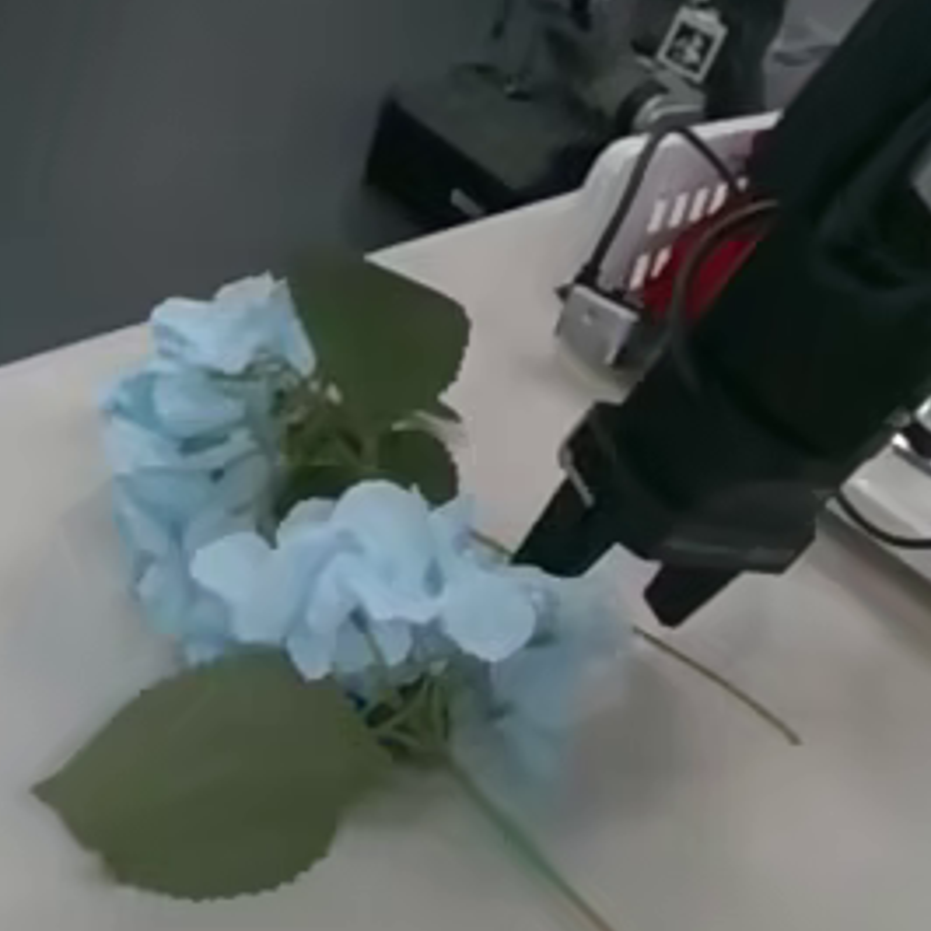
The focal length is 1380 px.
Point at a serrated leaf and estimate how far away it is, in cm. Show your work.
Pixel: (229, 778)
Edges: (113, 877), (334, 688)
Size in the image = √((334 − 113)² + (877 − 688)²) = 291 px
Actual size ≈ 9.0 cm
Depth = focal length × actual size ÷ size in the image = 1380 × 9.0 ÷ 291 = 42.7 cm
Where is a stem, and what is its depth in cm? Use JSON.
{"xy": [526, 848], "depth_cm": 50.0}
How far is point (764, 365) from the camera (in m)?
0.471
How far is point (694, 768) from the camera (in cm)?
56.4
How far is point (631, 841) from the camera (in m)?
0.520
